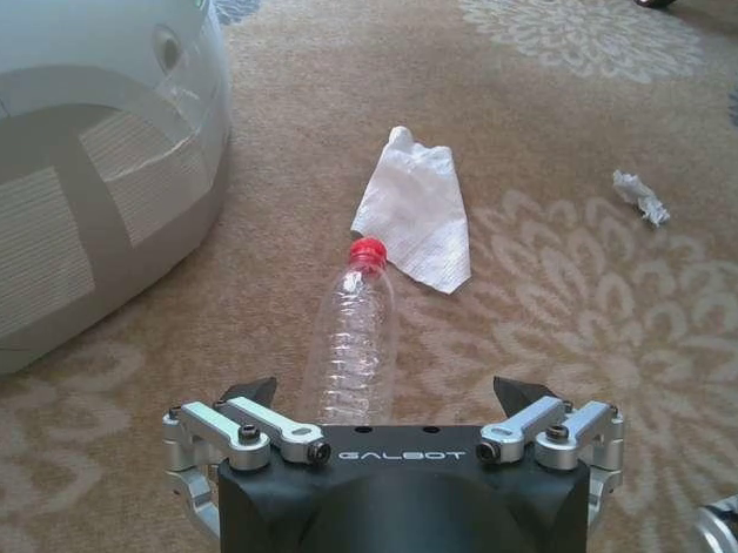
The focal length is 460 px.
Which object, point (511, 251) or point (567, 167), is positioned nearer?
point (511, 251)

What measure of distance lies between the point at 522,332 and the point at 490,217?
0.146 m

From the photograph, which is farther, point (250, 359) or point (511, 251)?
point (511, 251)

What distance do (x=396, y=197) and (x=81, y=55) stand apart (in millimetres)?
294

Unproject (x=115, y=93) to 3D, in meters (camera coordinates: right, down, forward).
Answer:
(-0.156, -0.113, 0.280)

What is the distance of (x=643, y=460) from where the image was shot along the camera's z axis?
0.341 m

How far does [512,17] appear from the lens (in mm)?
856

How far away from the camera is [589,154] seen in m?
0.591

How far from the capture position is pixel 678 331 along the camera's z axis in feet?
1.379

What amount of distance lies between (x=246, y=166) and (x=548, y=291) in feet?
1.137

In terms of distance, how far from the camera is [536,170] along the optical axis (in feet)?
1.833

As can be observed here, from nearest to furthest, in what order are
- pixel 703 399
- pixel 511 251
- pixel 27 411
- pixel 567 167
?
pixel 27 411 < pixel 703 399 < pixel 511 251 < pixel 567 167

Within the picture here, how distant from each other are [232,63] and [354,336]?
0.498 m

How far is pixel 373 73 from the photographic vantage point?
676 mm

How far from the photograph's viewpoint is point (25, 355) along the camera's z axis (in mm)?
319

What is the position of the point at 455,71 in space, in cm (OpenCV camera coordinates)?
(13.2, -31.4, 70.3)

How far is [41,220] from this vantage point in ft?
0.888

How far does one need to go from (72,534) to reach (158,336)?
0.145 meters

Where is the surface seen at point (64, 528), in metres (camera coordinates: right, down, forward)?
(-0.188, 0.156, 0.278)

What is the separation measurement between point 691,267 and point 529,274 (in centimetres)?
17.9

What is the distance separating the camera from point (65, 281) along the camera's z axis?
0.989ft

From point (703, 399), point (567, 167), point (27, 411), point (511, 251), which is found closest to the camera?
point (27, 411)

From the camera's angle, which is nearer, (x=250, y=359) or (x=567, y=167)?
(x=250, y=359)
